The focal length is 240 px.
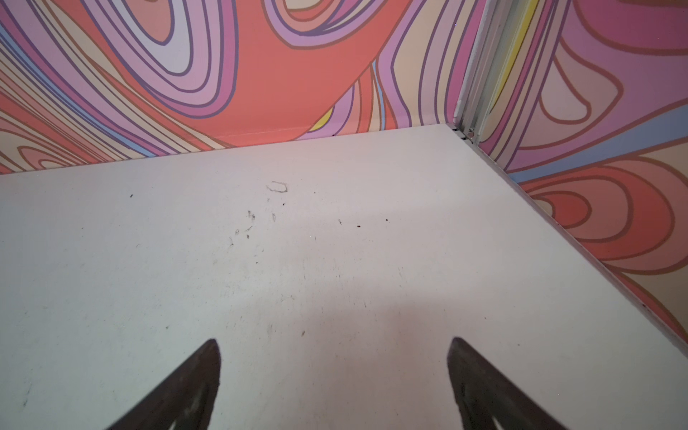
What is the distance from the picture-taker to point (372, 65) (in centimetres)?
36.6

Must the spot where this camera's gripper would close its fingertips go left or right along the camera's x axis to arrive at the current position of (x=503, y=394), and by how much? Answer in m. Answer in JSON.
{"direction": "right", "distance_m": 0.048}

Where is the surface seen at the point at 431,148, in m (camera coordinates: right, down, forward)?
(0.146, -0.089, 0.345)

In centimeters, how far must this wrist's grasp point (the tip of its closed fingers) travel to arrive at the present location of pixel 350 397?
8.1

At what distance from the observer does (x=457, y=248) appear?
224 mm

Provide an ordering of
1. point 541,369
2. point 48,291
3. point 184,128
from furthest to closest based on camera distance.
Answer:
point 184,128 → point 48,291 → point 541,369

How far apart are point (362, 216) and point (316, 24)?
0.26 m

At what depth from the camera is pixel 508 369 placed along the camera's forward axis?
15.6 cm

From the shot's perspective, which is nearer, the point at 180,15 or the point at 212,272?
the point at 212,272

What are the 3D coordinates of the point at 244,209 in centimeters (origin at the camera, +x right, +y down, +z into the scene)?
(-9.9, -0.6, 28.0)

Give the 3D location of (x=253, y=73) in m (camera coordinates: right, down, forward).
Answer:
(-0.114, -0.195, 0.357)

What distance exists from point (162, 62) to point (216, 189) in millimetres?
193

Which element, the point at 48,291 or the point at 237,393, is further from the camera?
the point at 48,291

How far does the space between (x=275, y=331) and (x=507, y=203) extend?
26.3 centimetres

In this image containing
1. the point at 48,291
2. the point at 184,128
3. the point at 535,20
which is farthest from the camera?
the point at 184,128

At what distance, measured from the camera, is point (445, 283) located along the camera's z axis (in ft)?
0.66

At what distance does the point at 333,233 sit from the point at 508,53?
13.92 inches

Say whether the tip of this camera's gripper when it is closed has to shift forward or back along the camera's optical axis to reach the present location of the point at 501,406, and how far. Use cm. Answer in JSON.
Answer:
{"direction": "back", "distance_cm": 2.9}

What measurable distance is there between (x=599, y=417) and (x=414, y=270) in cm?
12.5

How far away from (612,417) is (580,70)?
29.7cm

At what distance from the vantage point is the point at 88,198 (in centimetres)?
31.2

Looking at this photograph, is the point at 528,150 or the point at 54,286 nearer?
the point at 54,286

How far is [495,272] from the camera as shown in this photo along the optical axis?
0.670 ft

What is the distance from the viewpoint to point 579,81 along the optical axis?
25.8 centimetres

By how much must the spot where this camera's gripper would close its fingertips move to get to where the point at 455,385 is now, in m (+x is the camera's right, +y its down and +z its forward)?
(0.048, 0.009, -0.005)

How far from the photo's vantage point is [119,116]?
372mm

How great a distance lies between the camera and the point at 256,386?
15.7 centimetres
